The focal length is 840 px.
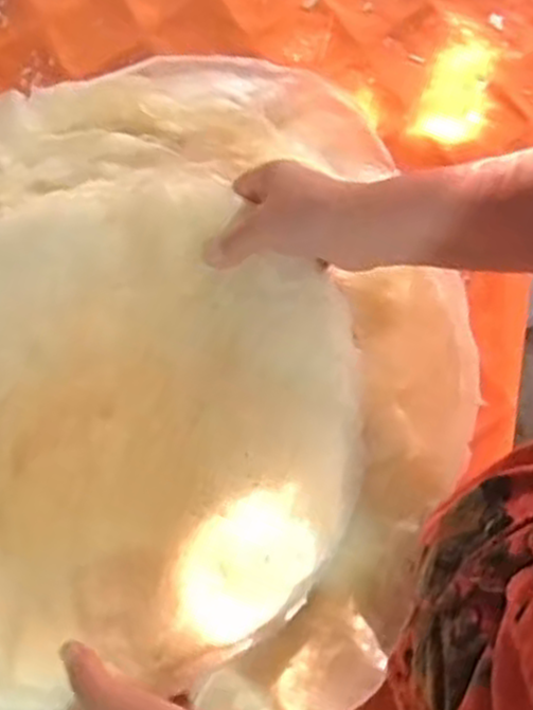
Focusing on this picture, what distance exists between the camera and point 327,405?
1.803 feet

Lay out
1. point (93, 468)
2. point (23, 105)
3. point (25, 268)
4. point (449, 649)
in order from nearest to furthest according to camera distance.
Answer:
1. point (449, 649)
2. point (93, 468)
3. point (25, 268)
4. point (23, 105)

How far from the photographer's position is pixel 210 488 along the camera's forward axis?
1.802 ft

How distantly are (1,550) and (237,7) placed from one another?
0.556 metres

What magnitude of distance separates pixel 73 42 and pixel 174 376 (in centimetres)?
41.0

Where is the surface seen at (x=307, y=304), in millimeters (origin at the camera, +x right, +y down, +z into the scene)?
(28, -33, 573)

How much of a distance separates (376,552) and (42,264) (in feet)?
1.044

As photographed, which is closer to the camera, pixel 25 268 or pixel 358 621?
pixel 358 621

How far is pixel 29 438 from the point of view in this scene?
0.584m

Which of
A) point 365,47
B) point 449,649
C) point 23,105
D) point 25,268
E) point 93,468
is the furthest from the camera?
point 365,47

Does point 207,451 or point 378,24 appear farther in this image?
point 378,24

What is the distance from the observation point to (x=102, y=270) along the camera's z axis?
62.1 centimetres

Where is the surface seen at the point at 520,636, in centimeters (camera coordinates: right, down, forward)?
(9.3, 10.3, 29.6)

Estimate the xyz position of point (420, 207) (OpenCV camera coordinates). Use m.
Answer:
(0.089, -0.084, 0.497)

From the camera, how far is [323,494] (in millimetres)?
527

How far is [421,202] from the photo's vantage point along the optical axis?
496mm

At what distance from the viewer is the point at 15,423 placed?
0.590m

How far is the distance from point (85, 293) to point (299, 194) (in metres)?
0.177

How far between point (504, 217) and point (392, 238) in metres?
0.075

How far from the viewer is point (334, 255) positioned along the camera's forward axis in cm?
55.7

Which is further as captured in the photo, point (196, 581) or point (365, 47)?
point (365, 47)

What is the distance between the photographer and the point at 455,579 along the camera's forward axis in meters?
0.410

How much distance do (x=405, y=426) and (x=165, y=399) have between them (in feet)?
0.546
